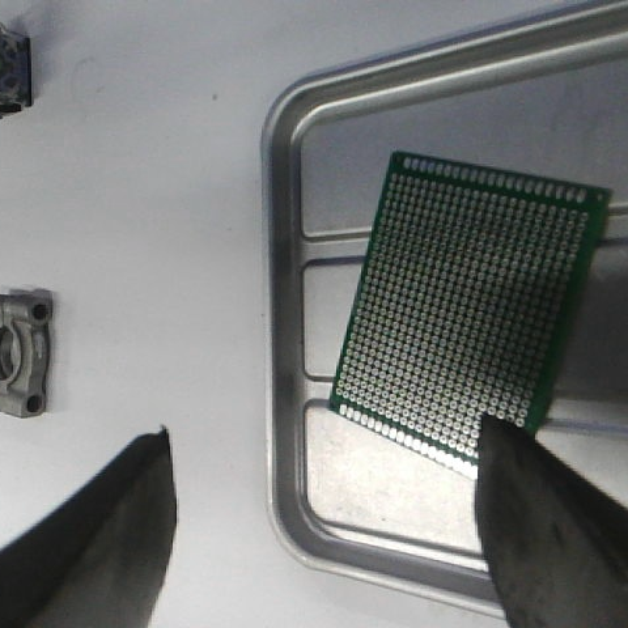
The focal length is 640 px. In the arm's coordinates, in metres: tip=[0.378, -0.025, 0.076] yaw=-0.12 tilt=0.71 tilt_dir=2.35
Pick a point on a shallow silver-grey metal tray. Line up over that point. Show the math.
Shallow silver-grey metal tray: at (605, 94)
Going straight down, the gripper lands at: (470, 427)
Error right in the picture ~ 0.037 m
Error up in the picture ~ 0.082 m
Picture right, in the arm's axes = (cos(yaw), sin(yaw)) = (cos(-0.12), sin(-0.12)) = (0.993, -0.120)
Picture up, in the arm's axes = (-sin(yaw), cos(yaw)) = (0.120, 0.993)
Move = error right * picture right + error up * picture up = 0.037 * (0.993, -0.120) + 0.082 * (0.120, 0.993) = (0.047, 0.077) m
Goal = tip + move = (0.378, -0.025) + (0.047, 0.077) = (0.425, 0.052) m
Length of the move = sqrt(0.047**2 + 0.077**2) = 0.090 m
Lined up already (within 0.02 m)? 0.090 >= 0.02, so no
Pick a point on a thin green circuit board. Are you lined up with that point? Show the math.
Thin green circuit board: at (479, 258)
Going straight down, the gripper lands at: (470, 427)
Error right in the picture ~ 0.005 m
Error up in the picture ~ 0.045 m
Picture right, in the arm's axes = (cos(yaw), sin(yaw)) = (cos(-0.12), sin(-0.12)) = (0.993, -0.120)
Picture up, in the arm's axes = (-sin(yaw), cos(yaw)) = (0.120, 0.993)
Move = error right * picture right + error up * picture up = 0.005 * (0.993, -0.120) + 0.045 * (0.120, 0.993) = (0.010, 0.044) m
Goal = tip + move = (0.378, -0.025) + (0.010, 0.044) = (0.388, 0.019) m
Length of the move = sqrt(0.010**2 + 0.044**2) = 0.045 m
Lined up (within 0.02 m)? 0.045 >= 0.02, so no
